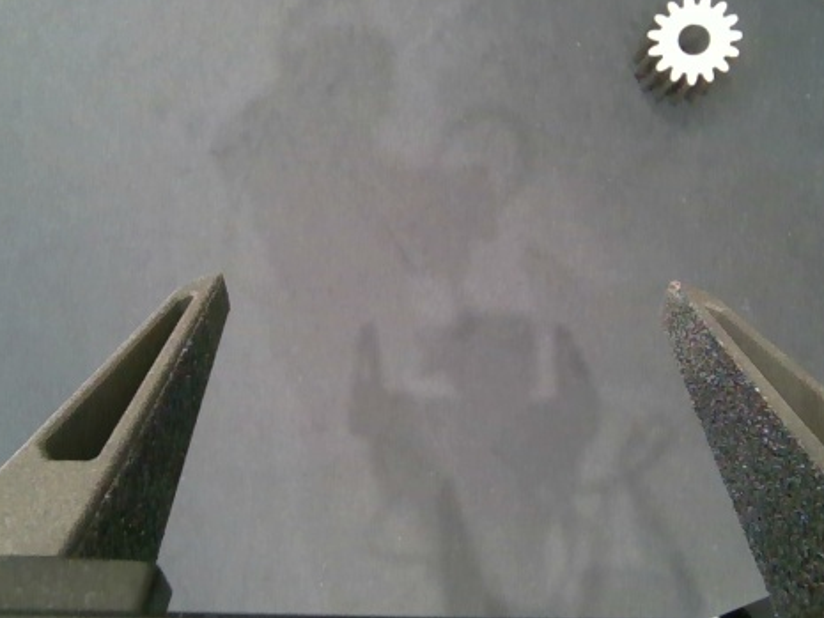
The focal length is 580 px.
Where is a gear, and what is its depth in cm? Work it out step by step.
Position in the image: (686, 50)
Edge pixels: (650, 30), (727, 62)
Apparent span = √((727 − 650)² + (62 − 30)²) = 83 px
Actual span ≈ 3.9 cm
Depth = focal length × actual span ÷ apparent span = 580 × 3.9 ÷ 83 = 27.3 cm
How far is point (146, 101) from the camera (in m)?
0.33
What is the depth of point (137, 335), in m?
0.10
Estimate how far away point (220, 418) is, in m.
0.33
